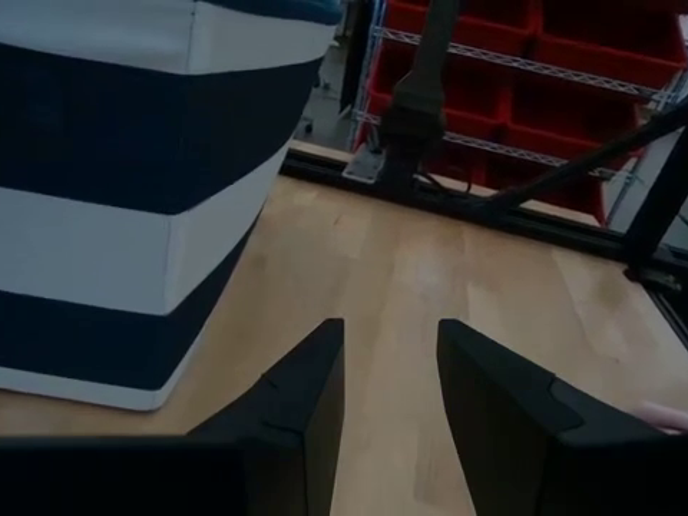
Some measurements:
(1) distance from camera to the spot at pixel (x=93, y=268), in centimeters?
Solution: 23.3 centimeters
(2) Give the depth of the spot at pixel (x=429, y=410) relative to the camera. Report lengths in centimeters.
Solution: 35.0 centimeters
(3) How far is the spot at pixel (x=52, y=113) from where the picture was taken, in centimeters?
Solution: 18.6 centimeters
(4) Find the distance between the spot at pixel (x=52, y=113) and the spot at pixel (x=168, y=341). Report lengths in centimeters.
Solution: 14.0 centimeters
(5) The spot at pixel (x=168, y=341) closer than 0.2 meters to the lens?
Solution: no
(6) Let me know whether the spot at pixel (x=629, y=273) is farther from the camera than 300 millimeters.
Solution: yes
